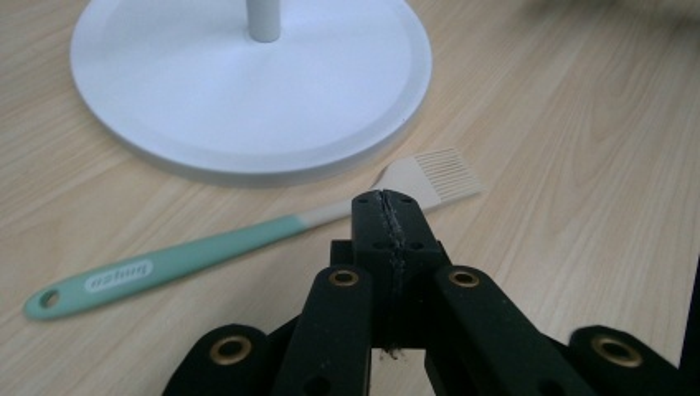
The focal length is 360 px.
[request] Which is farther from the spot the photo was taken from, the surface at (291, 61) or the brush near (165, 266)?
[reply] The surface at (291, 61).
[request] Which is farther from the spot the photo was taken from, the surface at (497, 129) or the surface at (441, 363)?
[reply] The surface at (497, 129).
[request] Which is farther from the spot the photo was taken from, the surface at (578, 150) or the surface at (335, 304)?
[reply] The surface at (578, 150).
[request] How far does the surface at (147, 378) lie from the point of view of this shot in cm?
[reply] 12.9 centimetres.
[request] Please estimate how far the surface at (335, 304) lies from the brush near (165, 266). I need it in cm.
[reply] 10.7 centimetres.
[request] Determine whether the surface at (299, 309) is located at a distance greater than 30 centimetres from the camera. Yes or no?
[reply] No.
